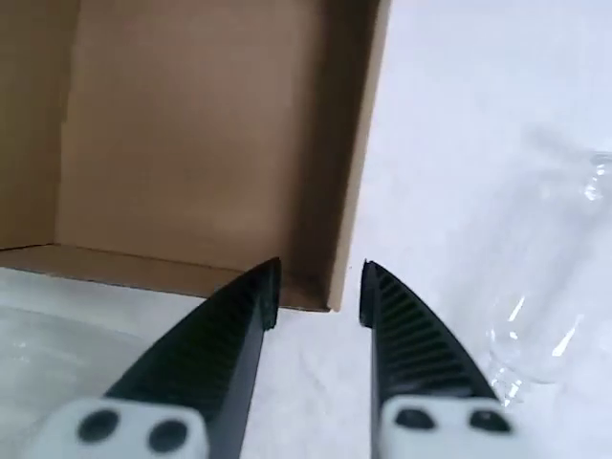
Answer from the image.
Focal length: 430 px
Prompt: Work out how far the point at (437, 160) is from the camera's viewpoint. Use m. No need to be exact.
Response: It's roughly 0.21 m from the lens.

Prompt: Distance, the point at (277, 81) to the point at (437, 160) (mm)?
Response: Somewhere around 89 mm.

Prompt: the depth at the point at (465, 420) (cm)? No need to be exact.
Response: Roughly 7 cm.

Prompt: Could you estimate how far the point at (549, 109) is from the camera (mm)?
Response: About 209 mm.

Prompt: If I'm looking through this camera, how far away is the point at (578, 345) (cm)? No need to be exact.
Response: Depth: 21 cm.

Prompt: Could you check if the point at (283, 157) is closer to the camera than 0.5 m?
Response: yes

